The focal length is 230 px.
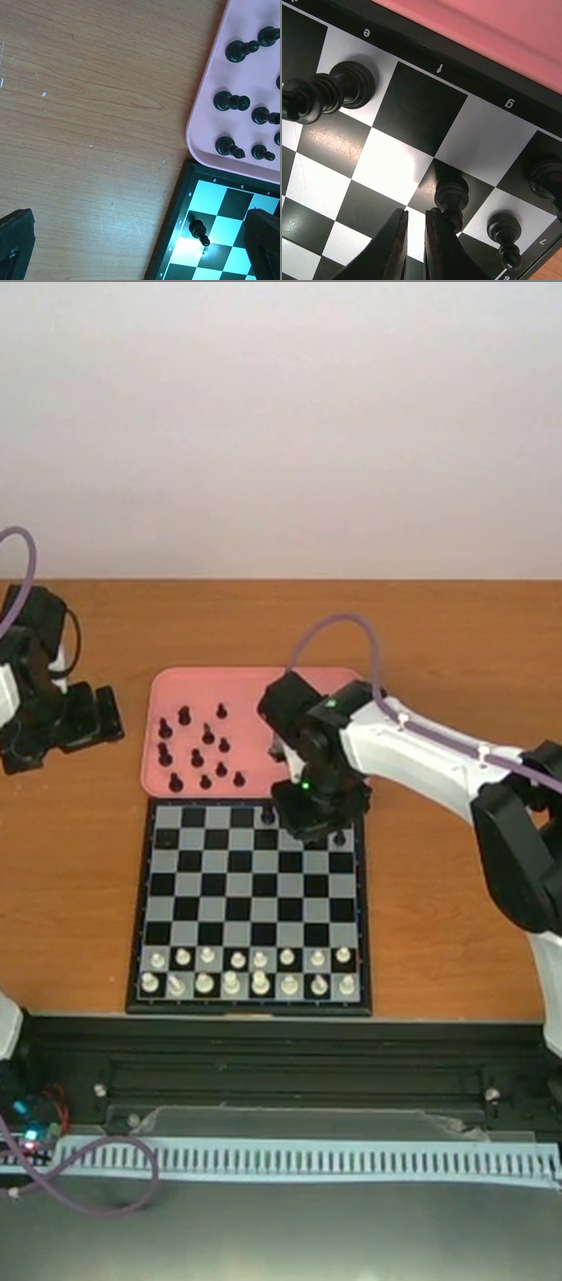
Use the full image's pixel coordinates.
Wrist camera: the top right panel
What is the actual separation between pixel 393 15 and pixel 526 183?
3.55 inches

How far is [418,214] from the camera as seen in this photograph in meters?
0.118

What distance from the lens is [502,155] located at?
0.328 ft

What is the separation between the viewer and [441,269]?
0.052 meters

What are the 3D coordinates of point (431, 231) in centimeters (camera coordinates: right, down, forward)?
(0.3, 2.8, 7.1)

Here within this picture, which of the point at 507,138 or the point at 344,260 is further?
the point at 344,260

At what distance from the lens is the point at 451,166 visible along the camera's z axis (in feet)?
0.346

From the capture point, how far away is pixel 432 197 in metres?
0.113

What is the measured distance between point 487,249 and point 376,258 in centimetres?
8.5

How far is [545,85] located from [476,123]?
30mm

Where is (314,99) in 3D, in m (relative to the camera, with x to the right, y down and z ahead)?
(-0.030, -0.011, 0.062)

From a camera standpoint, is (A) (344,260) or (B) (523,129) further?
(A) (344,260)

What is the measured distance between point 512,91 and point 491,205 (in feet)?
0.177

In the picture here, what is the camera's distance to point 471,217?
0.114 m

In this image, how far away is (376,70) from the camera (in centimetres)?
9.4

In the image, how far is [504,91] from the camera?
90 mm

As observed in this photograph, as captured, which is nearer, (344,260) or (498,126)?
(498,126)
